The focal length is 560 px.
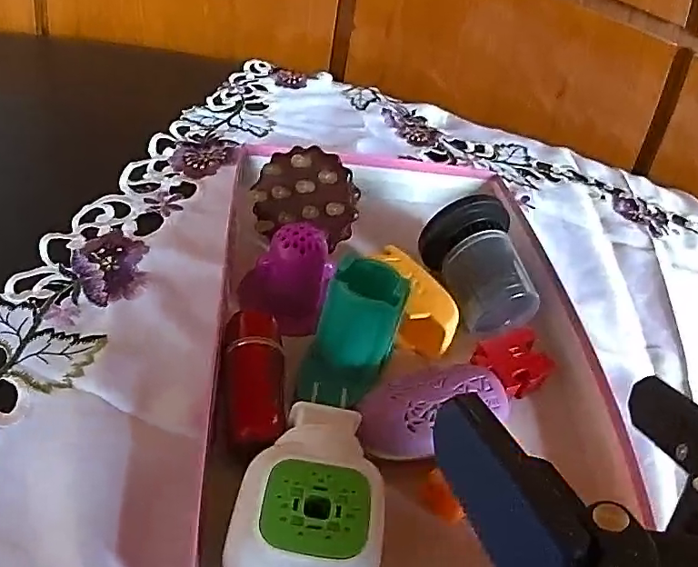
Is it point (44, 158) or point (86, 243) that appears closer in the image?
point (86, 243)

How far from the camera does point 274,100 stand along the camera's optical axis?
0.487m

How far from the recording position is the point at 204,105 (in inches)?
18.33

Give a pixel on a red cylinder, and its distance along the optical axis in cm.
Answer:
(255, 382), 22.8 cm

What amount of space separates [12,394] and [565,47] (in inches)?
23.02

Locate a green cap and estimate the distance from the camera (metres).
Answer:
(310, 514), 0.178 metres

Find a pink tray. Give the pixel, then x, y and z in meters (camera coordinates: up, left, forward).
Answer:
[598, 388], at (-0.054, -0.130, 0.263)

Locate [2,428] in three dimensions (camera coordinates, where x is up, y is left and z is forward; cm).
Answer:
(-6.8, 14.5, 20.3)

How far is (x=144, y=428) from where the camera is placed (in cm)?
22.4

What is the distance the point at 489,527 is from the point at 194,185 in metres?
0.324

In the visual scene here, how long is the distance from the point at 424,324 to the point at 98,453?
164 millimetres

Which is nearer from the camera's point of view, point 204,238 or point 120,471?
point 120,471

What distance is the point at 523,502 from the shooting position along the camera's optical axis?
0.083m

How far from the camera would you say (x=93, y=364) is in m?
0.241

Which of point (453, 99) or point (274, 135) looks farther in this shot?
point (453, 99)

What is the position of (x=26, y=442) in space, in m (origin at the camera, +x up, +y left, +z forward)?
(-0.071, 0.132, 0.202)

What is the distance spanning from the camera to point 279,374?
0.776ft

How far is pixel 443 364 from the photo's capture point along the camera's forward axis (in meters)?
0.288

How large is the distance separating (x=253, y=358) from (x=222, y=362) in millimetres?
16

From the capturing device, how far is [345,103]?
0.511 meters
